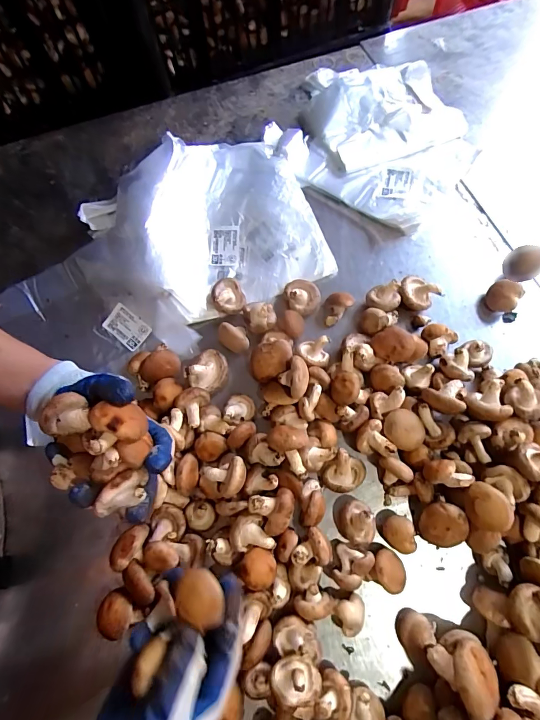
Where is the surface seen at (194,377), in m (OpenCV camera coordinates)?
(-0.096, 0.022, 0.478)

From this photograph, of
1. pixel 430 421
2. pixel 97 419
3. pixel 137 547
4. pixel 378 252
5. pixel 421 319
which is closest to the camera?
pixel 97 419

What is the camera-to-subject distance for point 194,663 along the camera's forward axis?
0.266 meters

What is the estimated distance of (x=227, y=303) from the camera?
0.511 meters

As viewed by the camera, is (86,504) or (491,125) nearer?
(86,504)

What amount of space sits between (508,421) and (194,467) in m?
0.354

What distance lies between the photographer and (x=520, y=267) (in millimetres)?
539

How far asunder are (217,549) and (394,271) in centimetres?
43.1

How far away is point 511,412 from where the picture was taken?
41.0cm

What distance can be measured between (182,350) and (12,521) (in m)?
0.283

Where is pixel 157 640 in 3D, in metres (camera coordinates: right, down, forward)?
(-0.084, 0.209, 0.281)

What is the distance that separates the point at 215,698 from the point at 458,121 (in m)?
0.810

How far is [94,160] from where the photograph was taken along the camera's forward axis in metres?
0.656

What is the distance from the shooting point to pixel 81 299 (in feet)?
1.751

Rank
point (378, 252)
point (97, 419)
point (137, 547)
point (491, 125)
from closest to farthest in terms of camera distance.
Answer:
point (97, 419) < point (137, 547) < point (378, 252) < point (491, 125)

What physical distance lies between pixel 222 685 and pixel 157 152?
63.1 centimetres

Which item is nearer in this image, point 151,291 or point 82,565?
point 82,565

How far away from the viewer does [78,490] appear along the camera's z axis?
30.5 centimetres

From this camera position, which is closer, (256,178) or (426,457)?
(426,457)

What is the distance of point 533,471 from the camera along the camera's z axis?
0.379 m

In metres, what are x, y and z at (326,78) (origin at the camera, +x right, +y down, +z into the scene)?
(0.104, -0.514, 0.690)

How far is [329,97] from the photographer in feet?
2.087

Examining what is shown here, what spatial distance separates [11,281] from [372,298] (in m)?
0.526
